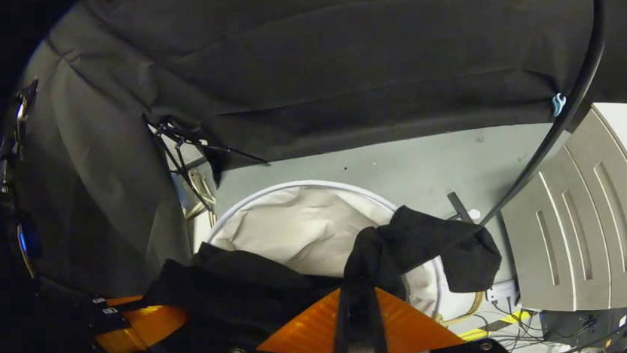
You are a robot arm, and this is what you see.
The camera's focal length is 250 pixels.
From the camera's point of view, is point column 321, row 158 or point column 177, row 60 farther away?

Point column 321, row 158

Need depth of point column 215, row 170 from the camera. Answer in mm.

Approximately 1124mm

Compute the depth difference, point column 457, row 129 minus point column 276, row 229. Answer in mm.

Approximately 441mm

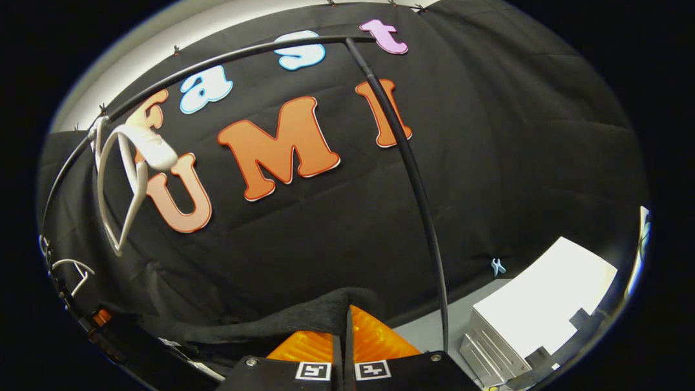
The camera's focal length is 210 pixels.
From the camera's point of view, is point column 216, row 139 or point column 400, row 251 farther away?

Point column 400, row 251

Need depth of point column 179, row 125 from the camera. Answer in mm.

Approximately 579mm

